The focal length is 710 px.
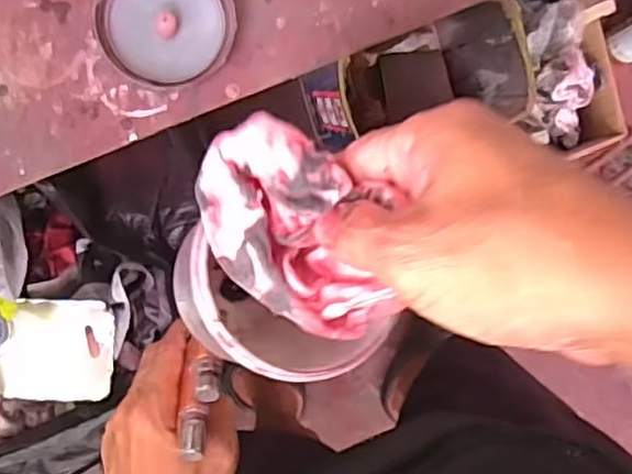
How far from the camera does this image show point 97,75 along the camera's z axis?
0.56m

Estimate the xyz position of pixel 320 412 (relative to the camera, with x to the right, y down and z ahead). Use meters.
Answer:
(0.007, 0.311, 1.261)

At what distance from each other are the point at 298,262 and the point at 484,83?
1.624 feet

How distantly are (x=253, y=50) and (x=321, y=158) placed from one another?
325 mm

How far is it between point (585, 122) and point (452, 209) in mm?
958

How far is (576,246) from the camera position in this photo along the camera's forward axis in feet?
0.67

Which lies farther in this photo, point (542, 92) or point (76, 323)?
point (542, 92)

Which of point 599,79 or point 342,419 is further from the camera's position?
point 342,419

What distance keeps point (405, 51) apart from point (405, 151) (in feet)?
1.87

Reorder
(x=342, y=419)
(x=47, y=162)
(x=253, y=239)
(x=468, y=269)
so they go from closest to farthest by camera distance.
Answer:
(x=468, y=269) → (x=253, y=239) → (x=47, y=162) → (x=342, y=419)

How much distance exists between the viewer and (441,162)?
23.5cm

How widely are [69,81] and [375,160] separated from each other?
1.215 ft

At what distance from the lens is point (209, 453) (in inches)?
17.37

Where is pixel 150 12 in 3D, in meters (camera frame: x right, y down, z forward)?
(-0.129, -0.174, 0.548)

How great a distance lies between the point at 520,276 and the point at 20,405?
63.9 centimetres

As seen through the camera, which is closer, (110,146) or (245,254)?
(245,254)

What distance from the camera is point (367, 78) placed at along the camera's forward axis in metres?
0.76

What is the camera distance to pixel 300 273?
308 mm

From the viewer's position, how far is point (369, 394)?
1.30 metres

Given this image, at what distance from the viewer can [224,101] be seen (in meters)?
0.57

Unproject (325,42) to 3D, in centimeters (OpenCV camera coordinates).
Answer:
(0.8, -16.0, 58.4)

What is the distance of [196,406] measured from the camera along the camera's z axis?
435mm

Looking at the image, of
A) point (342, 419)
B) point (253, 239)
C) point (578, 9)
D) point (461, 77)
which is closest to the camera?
point (253, 239)
